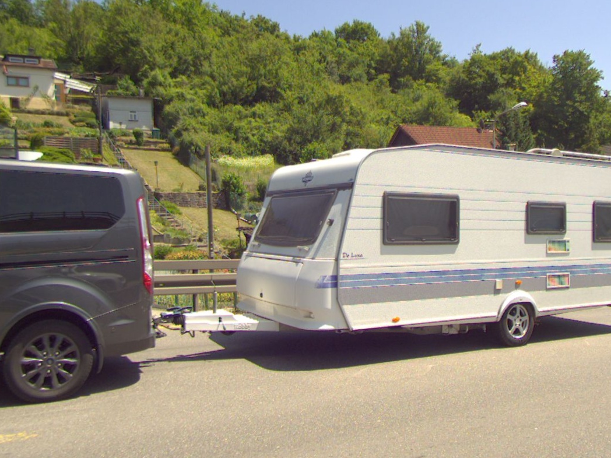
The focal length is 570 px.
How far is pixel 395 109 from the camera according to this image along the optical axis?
7283 centimetres

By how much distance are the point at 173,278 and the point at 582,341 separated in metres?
5.43

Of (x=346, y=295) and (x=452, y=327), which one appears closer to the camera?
(x=346, y=295)

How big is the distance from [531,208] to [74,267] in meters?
5.61

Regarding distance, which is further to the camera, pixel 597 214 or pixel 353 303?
pixel 597 214

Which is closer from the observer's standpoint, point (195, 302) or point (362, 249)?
point (195, 302)

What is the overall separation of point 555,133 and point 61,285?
8277 cm

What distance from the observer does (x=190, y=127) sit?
53.3m

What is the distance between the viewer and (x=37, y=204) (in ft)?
15.4

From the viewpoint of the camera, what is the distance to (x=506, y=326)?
331 inches

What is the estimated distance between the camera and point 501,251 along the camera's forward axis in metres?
7.25

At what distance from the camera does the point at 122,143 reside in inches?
2025

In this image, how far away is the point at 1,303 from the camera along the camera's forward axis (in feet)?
15.1

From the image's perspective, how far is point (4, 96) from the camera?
183ft

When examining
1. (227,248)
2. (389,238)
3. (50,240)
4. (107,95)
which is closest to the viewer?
(50,240)

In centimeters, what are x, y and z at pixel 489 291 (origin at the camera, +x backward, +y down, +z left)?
(-716, 75, -230)

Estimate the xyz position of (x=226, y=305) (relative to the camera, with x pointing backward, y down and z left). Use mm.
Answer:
(-5626, 712, 769)

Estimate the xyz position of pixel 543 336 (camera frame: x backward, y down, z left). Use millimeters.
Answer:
(-7771, 1402, -3236)

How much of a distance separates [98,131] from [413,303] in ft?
143

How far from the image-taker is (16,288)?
465 centimetres

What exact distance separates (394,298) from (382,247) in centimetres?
57

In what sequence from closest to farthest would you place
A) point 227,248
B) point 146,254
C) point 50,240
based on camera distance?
point 50,240 < point 146,254 < point 227,248

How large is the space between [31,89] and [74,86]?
8338 millimetres
